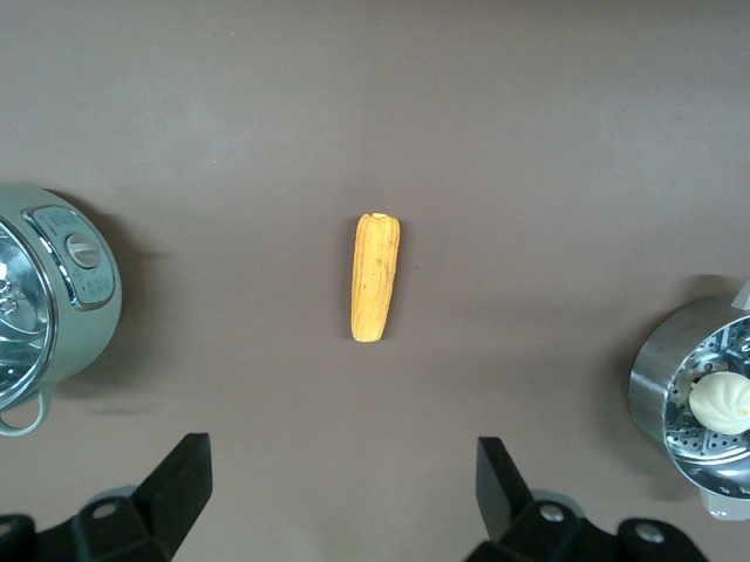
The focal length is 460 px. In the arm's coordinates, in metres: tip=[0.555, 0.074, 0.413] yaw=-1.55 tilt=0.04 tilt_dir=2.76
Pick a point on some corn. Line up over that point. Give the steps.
Corn: pixel (375, 278)
Spot straight below the gripper: (370, 284)
Error right in the picture ≈ 0.005 m
Error up in the picture ≈ 0.007 m
Picture right, in the arm's axes = (cos(yaw), sin(yaw)) = (cos(-1.55), sin(-1.55)) = (0.021, -1.000)
Picture up, in the arm's axes = (-sin(yaw), cos(yaw)) = (1.000, 0.021)
Move = error right × picture right + error up × picture up = 0.005 × (0.021, -1.000) + 0.007 × (1.000, 0.021) = (0.007, -0.005) m
Target = tip + move = (0.555, 0.074) + (0.007, -0.005) = (0.562, 0.069) m
Distance to move = √(0.007² + (-0.005)²) = 0.009 m
Lined up before moving (within 0.02 m)? 0.009 < 0.02, so yes
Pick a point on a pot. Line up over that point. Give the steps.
Pot: pixel (47, 309)
Spot straight below the gripper: (370, 284)
Error right in the picture ≈ -0.325 m
Error up in the picture ≈ -0.008 m
Picture right, in the arm's axes = (cos(yaw), sin(yaw)) = (cos(-1.55), sin(-1.55)) = (0.021, -1.000)
Picture up, in the arm's axes = (-sin(yaw), cos(yaw)) = (1.000, 0.021)
Move = error right × picture right + error up × picture up = -0.325 × (0.021, -1.000) + (-0.008) × (1.000, 0.021) = (-0.015, 0.325) m
Target = tip + move = (0.555, 0.074) + (-0.015, 0.325) = (0.540, 0.399) m
Distance to move = √((-0.015)² + 0.325²) = 0.325 m
Lined up before moving (within 0.02 m)? 0.325 ≥ 0.02, so no
